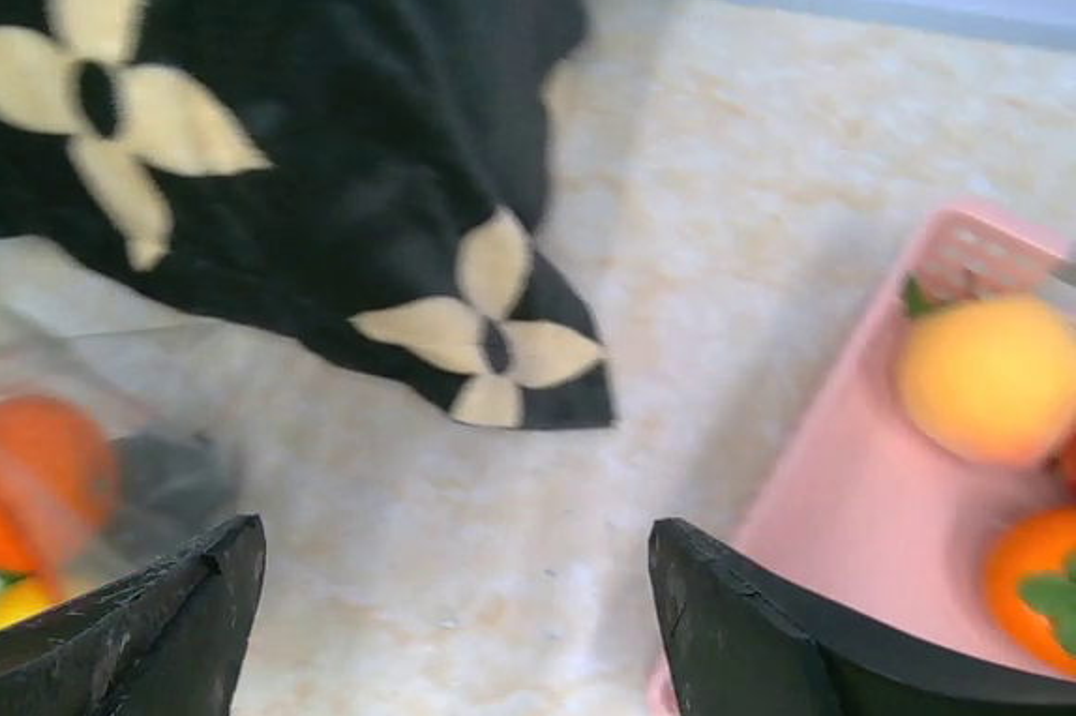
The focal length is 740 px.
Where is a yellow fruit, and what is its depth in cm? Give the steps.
Location: (986, 368)
Endpoints: (985, 300), (985, 462)
Apparent span = 462 − 300 = 162 px
Actual span ≈ 7.9 cm
Depth = focal length × actual span ÷ apparent span = 740 × 7.9 ÷ 162 = 36.1 cm
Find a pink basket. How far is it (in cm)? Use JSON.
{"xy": [861, 495], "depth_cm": 40.0}
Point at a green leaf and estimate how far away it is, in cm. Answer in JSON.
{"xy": [1048, 593], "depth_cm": 33.4}
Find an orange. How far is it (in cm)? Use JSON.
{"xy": [32, 493], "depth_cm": 29.8}
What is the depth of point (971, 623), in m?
0.380
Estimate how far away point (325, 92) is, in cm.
31.9
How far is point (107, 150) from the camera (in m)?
0.341
